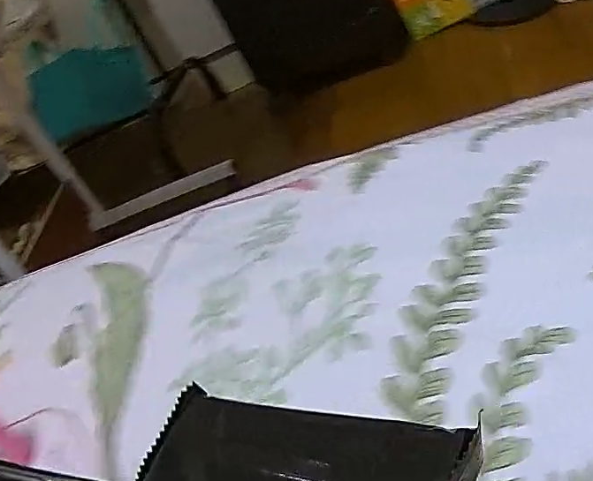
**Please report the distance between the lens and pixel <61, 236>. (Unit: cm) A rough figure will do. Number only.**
139

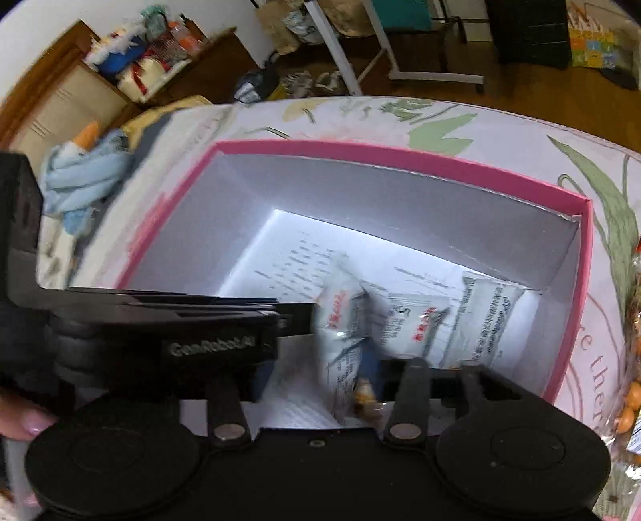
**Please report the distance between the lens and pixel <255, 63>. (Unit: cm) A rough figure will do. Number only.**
98

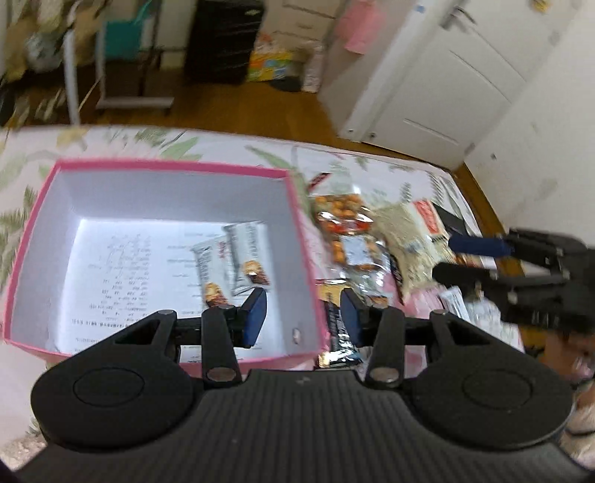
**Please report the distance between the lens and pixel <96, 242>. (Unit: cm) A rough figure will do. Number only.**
29

